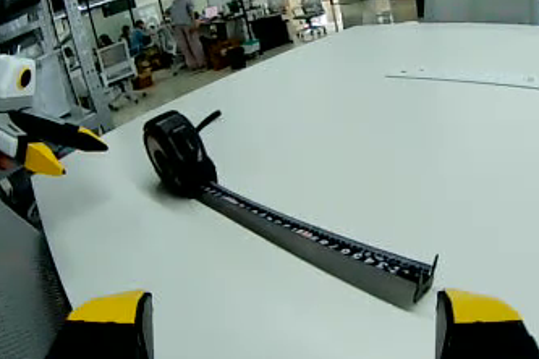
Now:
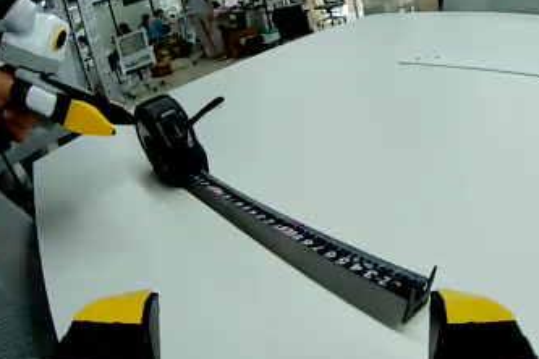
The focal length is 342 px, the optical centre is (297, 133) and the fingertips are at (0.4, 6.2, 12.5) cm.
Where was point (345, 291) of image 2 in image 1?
[358, 280]
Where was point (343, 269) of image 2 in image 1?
[357, 262]
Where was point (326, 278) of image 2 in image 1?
[339, 271]
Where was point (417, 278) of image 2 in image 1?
[422, 266]
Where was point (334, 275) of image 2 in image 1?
[347, 268]
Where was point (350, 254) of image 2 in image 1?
[362, 250]
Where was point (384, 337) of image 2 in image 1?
[397, 316]
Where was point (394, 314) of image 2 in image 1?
[404, 296]
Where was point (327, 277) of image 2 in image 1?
[341, 269]
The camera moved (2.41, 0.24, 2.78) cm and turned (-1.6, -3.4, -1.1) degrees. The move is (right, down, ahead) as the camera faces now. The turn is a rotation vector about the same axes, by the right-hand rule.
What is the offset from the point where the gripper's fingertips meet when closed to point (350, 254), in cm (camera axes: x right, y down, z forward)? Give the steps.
Same point in image 1: (362, 250)
Lens distortion: small
Corrected for the turn = (362, 250) rotated by (1.6, 3.4, 1.1) degrees = (380, 242)
Parallax in x = 380 - 350 = 30 px
Pixels from centre = 380 - 297 = 83 px
Depth = (focal length * move right - pixels from centre * move ahead) / parallax = (342 * 2.41 - 83 * 2.78) / 30 = (824.22 - 230.74) / 30 = 593.48 / 30 = 19.8 cm
Right of the camera ~ 3.2 cm
Down from the camera ~ 7.4 cm
From the fingertips = (right, down, depth) - fingertips = (3.2, 7.4, 19.8) - (0.4, 6.2, 12.5) = (2.8, 1.2, 7.3) cm
Would closing now pinch that exact spot? no
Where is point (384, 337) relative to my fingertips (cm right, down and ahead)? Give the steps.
Same point in image 1: (397, 316)
Lens distortion: too large to triangulate
Estimated depth ~ 14.4 cm
Right of the camera ~ 4.3 cm
Down from the camera ~ 10.1 cm
From the fingertips = (right, down, depth) - fingertips = (4.3, 10.1, 14.4) - (0.4, 6.2, 12.5) = (3.9, 3.9, 1.9) cm
Would closing now pinch that exact spot? no
